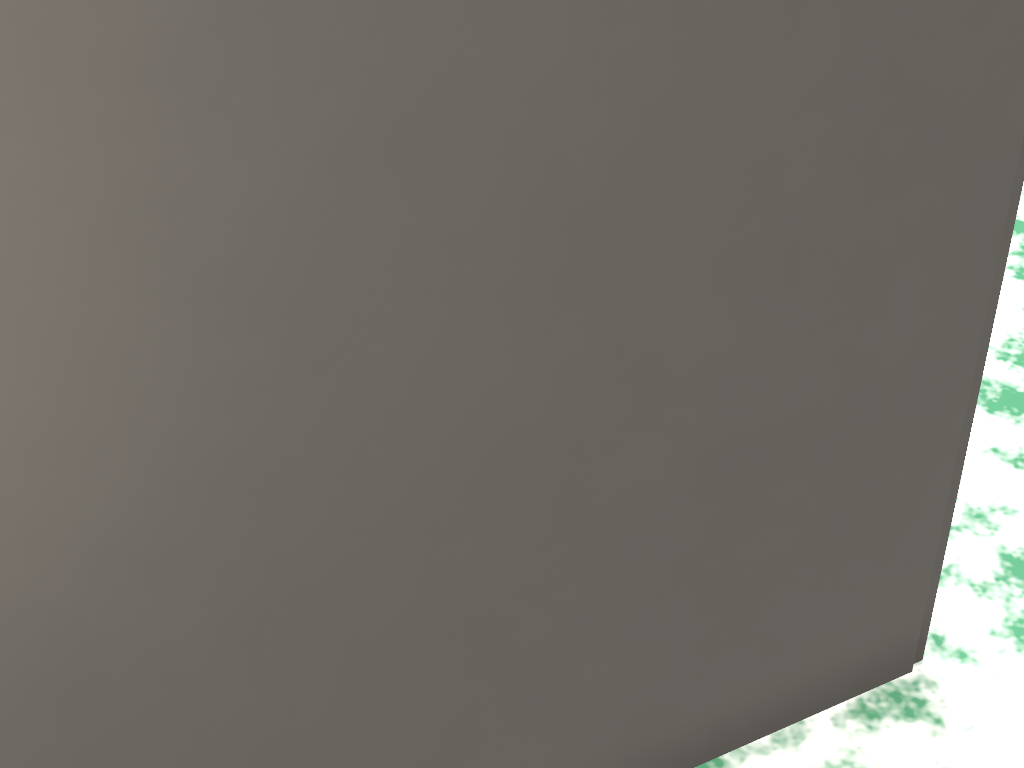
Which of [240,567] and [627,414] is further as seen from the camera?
[627,414]

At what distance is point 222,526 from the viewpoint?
28.42 inches

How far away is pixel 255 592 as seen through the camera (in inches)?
29.46

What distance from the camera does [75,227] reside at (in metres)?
0.623

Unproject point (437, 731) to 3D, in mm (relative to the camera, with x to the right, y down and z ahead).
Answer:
(-29, 135, 846)

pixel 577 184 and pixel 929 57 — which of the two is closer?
pixel 577 184

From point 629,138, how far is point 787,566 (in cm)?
25.6

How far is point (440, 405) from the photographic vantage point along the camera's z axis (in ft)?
2.434

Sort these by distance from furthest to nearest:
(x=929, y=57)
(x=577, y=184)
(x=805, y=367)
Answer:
(x=805, y=367) → (x=929, y=57) → (x=577, y=184)

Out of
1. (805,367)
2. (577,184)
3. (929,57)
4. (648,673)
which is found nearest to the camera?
(577,184)

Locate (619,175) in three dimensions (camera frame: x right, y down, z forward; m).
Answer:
(0.036, -0.069, 0.722)

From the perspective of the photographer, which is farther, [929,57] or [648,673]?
[648,673]

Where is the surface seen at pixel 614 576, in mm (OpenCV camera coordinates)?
(40, 75, 847)

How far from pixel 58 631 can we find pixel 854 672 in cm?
40.5

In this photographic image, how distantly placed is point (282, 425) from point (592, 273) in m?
0.119

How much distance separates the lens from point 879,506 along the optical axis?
0.912m

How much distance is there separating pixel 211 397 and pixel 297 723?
0.545 feet

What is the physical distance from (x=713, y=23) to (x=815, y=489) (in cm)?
24.5

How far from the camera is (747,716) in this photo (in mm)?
954

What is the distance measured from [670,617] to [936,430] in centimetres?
13.6

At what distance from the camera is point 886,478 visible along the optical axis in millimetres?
903

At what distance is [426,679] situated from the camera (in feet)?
2.703

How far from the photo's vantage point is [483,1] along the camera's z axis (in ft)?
2.136
